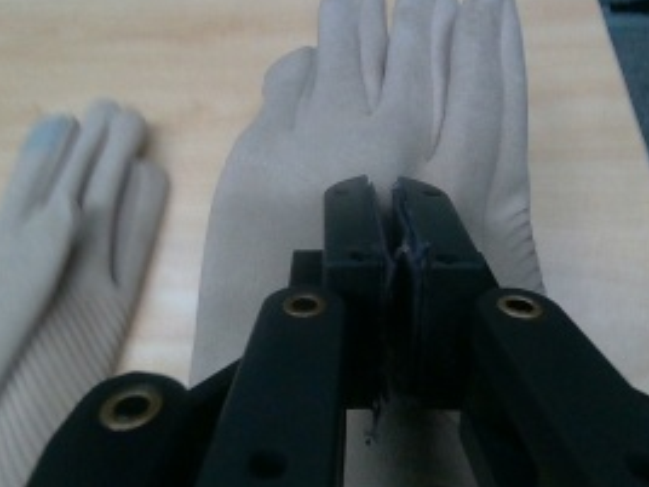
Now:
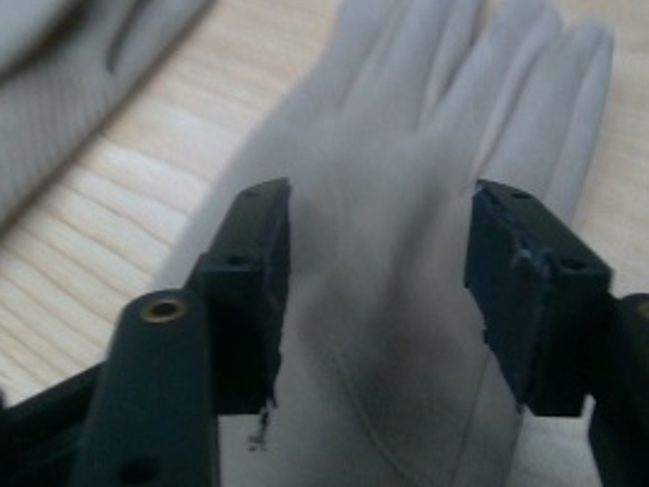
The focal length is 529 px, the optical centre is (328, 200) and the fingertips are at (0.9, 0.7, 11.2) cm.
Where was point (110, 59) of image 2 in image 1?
[112, 273]
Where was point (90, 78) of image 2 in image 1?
[103, 296]
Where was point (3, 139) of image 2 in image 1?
[56, 377]
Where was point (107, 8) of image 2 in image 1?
[94, 233]
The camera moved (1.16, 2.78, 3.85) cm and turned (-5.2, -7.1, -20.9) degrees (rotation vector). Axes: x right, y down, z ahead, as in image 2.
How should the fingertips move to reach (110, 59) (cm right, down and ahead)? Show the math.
Match in image 1: (112, 273)
Lens distortion: small
With the camera's turn undone = (112, 273) rotated by (5.2, 7.1, 20.9) degrees = (182, 157)
Shift in y = 157 - 59 = 98 px
Pixels from centre = 157 - 200 = -43 px
Depth = (focal length * move down - pixels from centre * move ahead) / shift = (529 * 2.78 - (-43) * 3.85) / 98 = (1470.62 - (-165.55)) / 98 = 1636.17 / 98 = 16.7 cm
Right of the camera = (x - centre x) * depth / focal length = (110 - 328) * 16.7 / 529 = -6.9 cm
Down from the camera = (y - centre y) * depth / focal length = (59 - 200) * 16.7 / 529 = -4.5 cm
Offset = (right, down, depth) - fingertips = (-6.9, -4.5, 16.7) - (0.9, 0.7, 11.2) = (-7.8, -5.2, 5.5) cm
If I closed now, would that point be between the fingertips? no
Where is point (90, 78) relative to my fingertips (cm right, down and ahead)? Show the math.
Match in image 1: (103, 296)
Lens distortion: small
With the camera's turn undone = (103, 296) rotated by (5.2, 7.1, 20.9) degrees = (167, 174)
Shift in y = 174 - 78 = 96 px
Pixels from centre = 174 - 200 = -26 px
Depth = (focal length * move down - pixels from centre * move ahead) / shift = (529 * 2.78 - (-26) * 3.85) / 96 = (1470.62 - (-100.1)) / 96 = 1570.72 / 96 = 16.4 cm
Right of the camera = (x - centre x) * depth / focal length = (90 - 328) * 16.4 / 529 = -7.4 cm
Down from the camera = (y - centre y) * depth / focal length = (78 - 200) * 16.4 / 529 = -3.8 cm
Offset = (right, down, depth) - fingertips = (-7.4, -3.8, 16.4) - (0.9, 0.7, 11.2) = (-8.3, -4.5, 5.2) cm
If I closed now, would that point be between the fingertips? no
